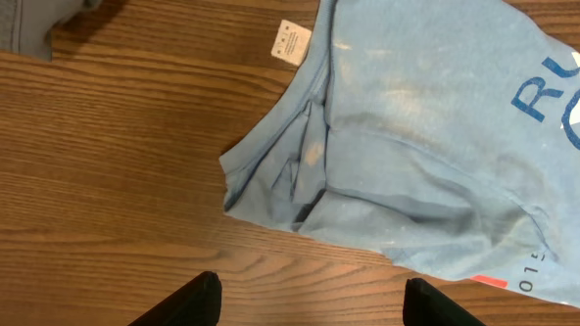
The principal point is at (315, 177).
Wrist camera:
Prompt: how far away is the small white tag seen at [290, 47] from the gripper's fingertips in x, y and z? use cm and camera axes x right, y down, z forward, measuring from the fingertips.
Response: [-1.7, -13.0, 14.0]

